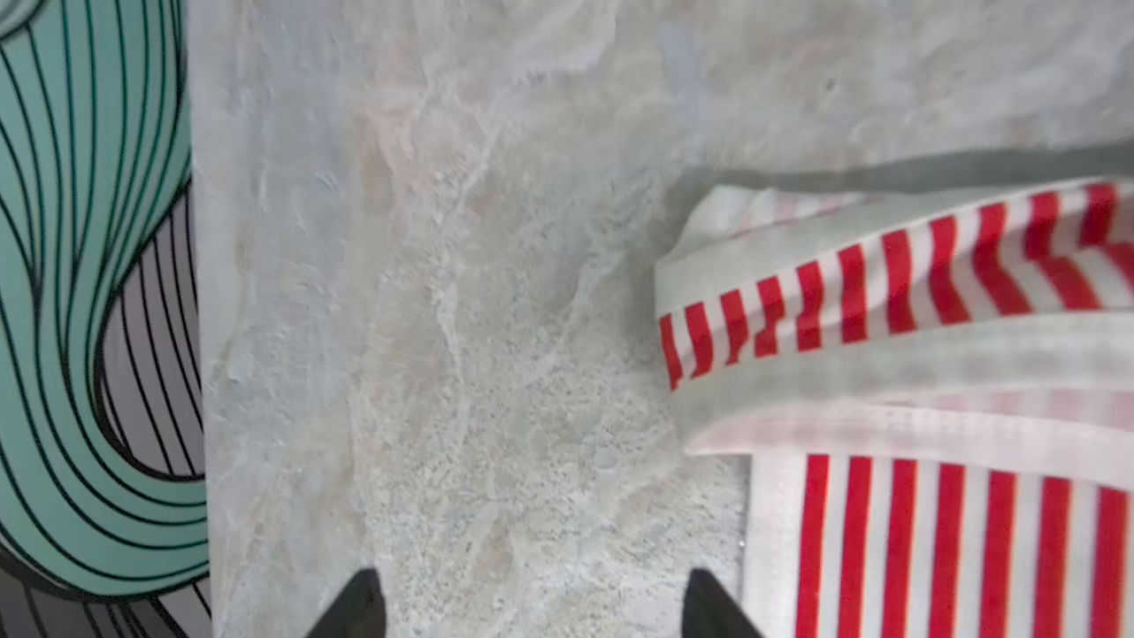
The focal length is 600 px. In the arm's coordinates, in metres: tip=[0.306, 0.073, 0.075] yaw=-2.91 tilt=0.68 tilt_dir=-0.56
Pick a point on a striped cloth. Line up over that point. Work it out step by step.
Striped cloth: at (1053, 397)
Going straight down, the gripper lands at: (671, 449)
Offset right in the image ≈ 0.080 m
Offset up in the image ≈ 0.023 m
Image right, in the arm's axes = (cos(yaw), sin(yaw)) = (cos(-2.91), sin(-2.91)) = (-0.973, -0.230)
Image up, in the arm's axes = (-sin(yaw), cos(yaw)) = (0.230, -0.973)
Move = offset right × image right + offset up × image up = 0.080 × (-0.973, -0.230) + 0.023 × (0.230, -0.973) = (-0.073, -0.041) m
New position = tip + move = (0.306, 0.073) + (-0.073, -0.041) = (0.233, 0.032) m
Distance to move = √((-0.073)² + (-0.041)²) = 0.084 m
Lined up before the move (within 0.02 m)? 0.084 ≥ 0.02, so no
